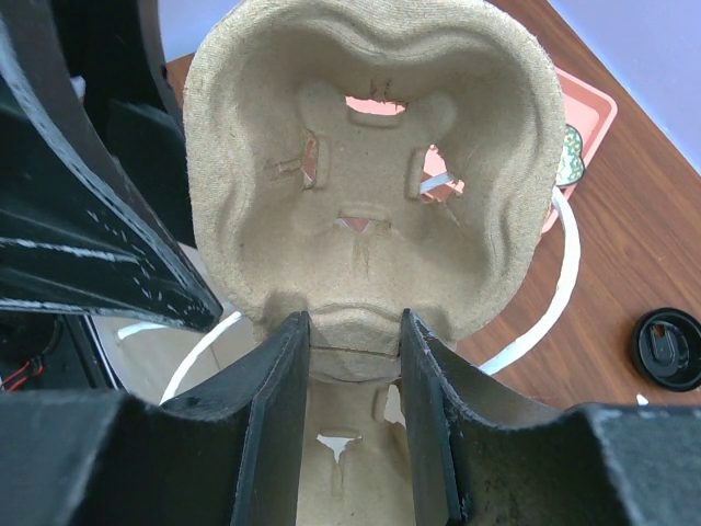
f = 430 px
Q1. i need the depth for pixel (117, 352)
(in metres)
A1. 0.441 m.

Q2. How far away does pixel (549, 70) sit from the point where this was shot in metres?
A2. 0.113 m.

Q3. Find the difference in distance from the camera, pixel (401, 169) versus pixel (280, 483). (in metres)
A3. 0.067 m.

Q4. What's the range from the camera to pixel (585, 453) in metres?
A4. 0.036 m.

Q5. Depth of pixel (99, 60) from the viewer in metres?
A5. 0.155 m.

